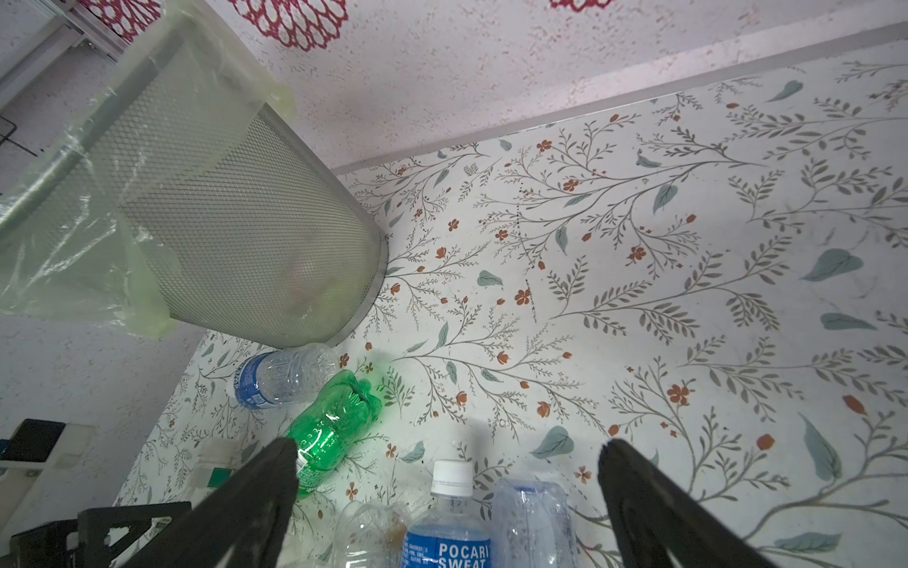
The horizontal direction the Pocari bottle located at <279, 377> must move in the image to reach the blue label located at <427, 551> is right.
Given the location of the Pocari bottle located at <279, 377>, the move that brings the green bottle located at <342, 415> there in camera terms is 0.09 meters left, 0.02 meters up and 0.05 meters forward.
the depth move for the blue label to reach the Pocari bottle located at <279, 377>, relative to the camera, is farther
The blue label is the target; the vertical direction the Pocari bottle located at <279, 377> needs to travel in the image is down.
